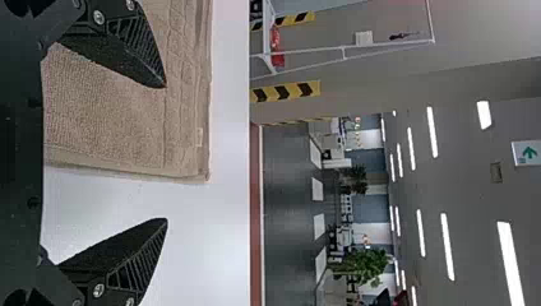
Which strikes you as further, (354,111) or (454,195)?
(454,195)

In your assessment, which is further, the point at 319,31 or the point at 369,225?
the point at 369,225

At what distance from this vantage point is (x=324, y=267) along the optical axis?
7.622 metres

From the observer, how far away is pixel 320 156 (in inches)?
338.34

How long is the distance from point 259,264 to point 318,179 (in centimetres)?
499.6

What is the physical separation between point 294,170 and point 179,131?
4.578 meters

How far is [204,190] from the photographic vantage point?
425mm

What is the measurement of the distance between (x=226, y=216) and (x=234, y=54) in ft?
1.068

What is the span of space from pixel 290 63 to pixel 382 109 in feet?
3.415

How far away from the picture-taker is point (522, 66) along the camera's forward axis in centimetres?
185.6

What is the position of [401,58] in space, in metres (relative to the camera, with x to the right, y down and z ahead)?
(0.916, -0.680, 1.993)

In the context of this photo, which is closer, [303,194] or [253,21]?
[253,21]

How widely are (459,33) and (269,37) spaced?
1333 mm

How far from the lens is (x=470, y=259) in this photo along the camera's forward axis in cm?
437.2

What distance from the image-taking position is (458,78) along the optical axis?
2.011 metres

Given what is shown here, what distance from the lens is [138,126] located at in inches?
11.49

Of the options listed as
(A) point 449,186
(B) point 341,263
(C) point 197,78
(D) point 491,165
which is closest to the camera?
(C) point 197,78

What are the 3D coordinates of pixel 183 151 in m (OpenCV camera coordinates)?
(-0.118, -0.001, 0.356)

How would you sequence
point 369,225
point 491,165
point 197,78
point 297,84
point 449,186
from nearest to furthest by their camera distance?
1. point 197,78
2. point 297,84
3. point 491,165
4. point 449,186
5. point 369,225

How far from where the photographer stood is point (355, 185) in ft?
41.693

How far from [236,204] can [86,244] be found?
303 mm

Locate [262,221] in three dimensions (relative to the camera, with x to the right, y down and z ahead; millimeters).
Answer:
(-140, 786, 3136)

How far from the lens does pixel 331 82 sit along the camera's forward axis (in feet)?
7.002
